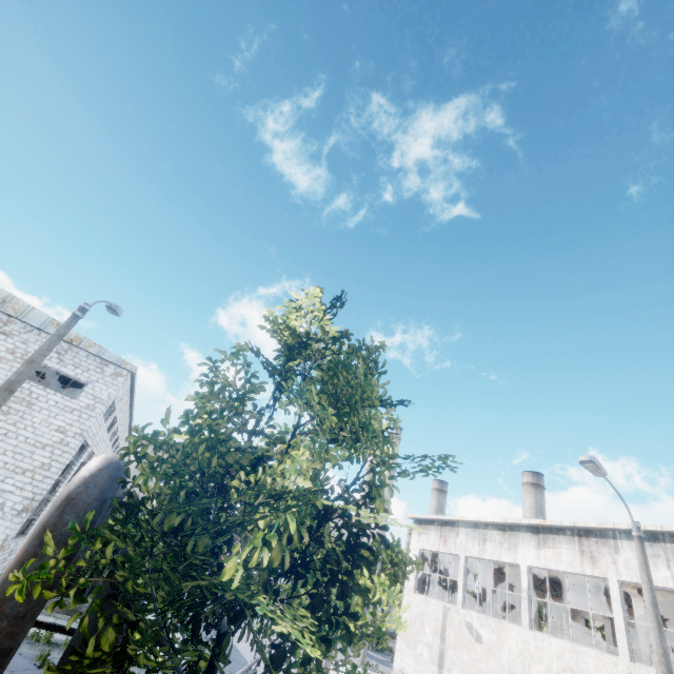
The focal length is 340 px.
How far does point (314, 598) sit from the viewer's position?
3357mm

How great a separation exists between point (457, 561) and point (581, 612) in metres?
13.9

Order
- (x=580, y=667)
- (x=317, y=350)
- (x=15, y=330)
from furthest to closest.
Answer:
(x=15, y=330)
(x=580, y=667)
(x=317, y=350)

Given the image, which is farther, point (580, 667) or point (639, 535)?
point (580, 667)

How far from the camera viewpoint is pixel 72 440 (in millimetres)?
17703

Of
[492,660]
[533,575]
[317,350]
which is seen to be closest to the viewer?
[317,350]

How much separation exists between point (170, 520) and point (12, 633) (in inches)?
111

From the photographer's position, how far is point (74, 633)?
402 centimetres

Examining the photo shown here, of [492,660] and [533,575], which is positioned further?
[533,575]

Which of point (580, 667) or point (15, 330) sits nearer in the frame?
point (580, 667)

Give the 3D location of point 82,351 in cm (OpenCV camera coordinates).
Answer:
(-1470, 82, 1948)

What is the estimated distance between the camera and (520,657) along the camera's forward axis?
51.4 ft

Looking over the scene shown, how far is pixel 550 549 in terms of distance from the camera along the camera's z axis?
1686 cm

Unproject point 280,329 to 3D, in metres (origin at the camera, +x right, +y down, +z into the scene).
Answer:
(-0.97, -0.14, 5.80)

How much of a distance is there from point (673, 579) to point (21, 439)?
29088 millimetres

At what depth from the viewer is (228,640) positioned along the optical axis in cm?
326

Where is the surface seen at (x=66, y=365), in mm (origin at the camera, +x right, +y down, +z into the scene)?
(-15104, 1619, 18844)

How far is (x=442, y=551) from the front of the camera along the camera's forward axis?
22.1 metres

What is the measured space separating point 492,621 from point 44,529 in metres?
21.6

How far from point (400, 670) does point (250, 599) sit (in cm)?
2565

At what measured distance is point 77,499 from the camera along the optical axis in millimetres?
4312

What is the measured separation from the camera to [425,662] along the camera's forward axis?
19312 millimetres

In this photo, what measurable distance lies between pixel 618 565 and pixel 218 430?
63.4 feet
